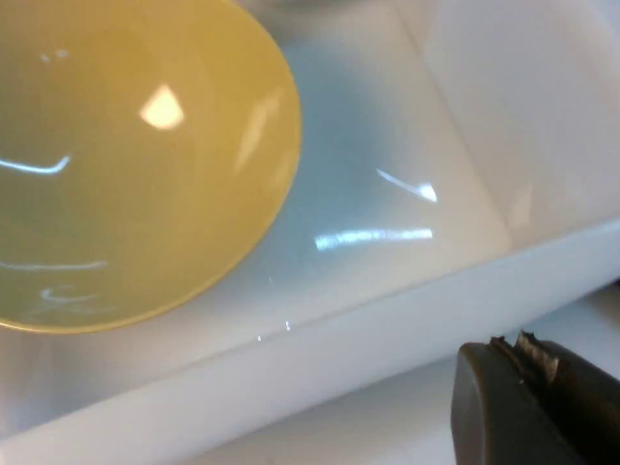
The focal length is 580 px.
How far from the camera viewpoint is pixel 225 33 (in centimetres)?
35.0

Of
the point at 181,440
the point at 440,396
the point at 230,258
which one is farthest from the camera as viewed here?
the point at 440,396

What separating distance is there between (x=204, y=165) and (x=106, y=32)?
3.88 inches

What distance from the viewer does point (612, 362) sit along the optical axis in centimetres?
36.8

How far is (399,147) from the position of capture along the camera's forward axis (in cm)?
41.6

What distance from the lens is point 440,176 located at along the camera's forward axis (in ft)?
1.340

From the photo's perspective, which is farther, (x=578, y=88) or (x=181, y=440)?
(x=578, y=88)

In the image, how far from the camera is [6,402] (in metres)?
0.342

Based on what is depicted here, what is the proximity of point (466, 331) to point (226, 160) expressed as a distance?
19.9cm

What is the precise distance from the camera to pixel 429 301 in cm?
23.1

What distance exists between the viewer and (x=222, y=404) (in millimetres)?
214

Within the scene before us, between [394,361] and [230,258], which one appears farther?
[230,258]

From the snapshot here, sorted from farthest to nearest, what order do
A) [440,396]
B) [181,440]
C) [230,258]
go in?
[440,396] > [230,258] > [181,440]

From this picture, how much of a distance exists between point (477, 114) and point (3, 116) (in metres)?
0.293

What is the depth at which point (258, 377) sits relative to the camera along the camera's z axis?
21.9cm

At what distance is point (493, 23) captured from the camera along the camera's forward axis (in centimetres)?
34.9

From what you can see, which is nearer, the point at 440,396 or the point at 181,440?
the point at 181,440

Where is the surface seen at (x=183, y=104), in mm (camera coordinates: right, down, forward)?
(-82, -83, 377)

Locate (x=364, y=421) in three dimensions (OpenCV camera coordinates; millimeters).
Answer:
(32, 113, 349)

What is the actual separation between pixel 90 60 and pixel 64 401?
0.209 metres

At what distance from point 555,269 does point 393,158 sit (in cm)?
19.2

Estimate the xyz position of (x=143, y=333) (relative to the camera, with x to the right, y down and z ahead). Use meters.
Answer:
(-0.103, 0.063, 0.359)
